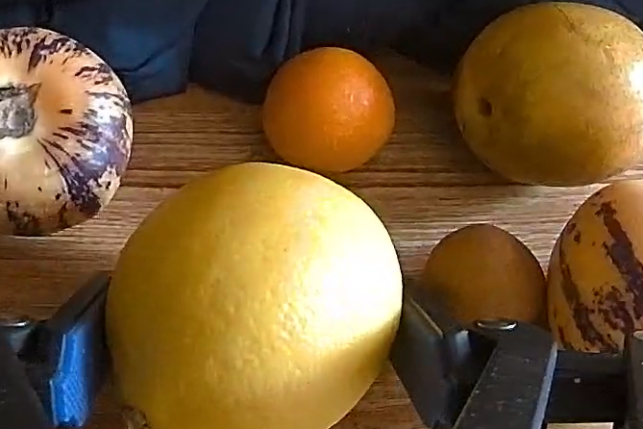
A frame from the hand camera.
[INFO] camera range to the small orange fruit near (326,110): 0.182 m
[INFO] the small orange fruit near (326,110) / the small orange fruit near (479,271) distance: 0.056 m
